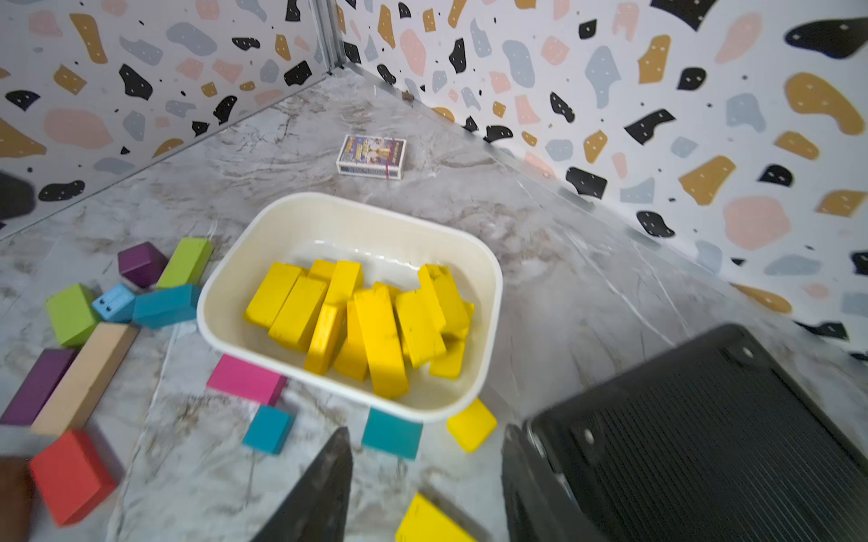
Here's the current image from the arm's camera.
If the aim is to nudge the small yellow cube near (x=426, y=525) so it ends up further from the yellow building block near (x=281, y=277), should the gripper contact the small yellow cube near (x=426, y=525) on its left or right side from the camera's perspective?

Left.

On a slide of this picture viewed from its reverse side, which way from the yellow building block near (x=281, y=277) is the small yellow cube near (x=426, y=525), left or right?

Left.

